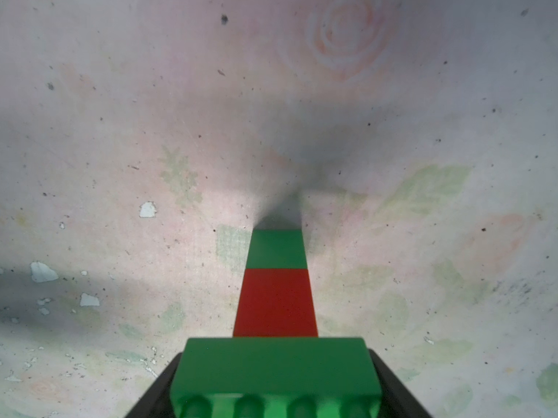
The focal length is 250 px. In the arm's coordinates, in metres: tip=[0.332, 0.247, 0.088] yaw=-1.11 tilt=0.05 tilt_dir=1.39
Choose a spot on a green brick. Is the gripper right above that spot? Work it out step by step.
Green brick: at (277, 247)
Going straight down, the gripper lands at: (275, 247)
Offset right in the image ≈ 0.001 m
Offset up in the image ≈ 0.013 m
Image right, in the arm's axes = (cos(yaw), sin(yaw)) = (cos(-1.11), sin(-1.11)) = (0.445, -0.896)
Image up, in the arm's axes = (-sin(yaw), cos(yaw)) = (0.896, 0.445)
Move = offset right * image right + offset up * image up = 0.001 * (0.445, -0.896) + 0.013 * (0.896, 0.445) = (0.012, 0.005) m
Target = tip + move = (0.332, 0.247) + (0.012, 0.005) = (0.344, 0.252) m
Length of the move = sqrt(0.012^2 + 0.005^2) = 0.013 m
Lined up (within 0.02 m)? 0.013 < 0.02, so yes
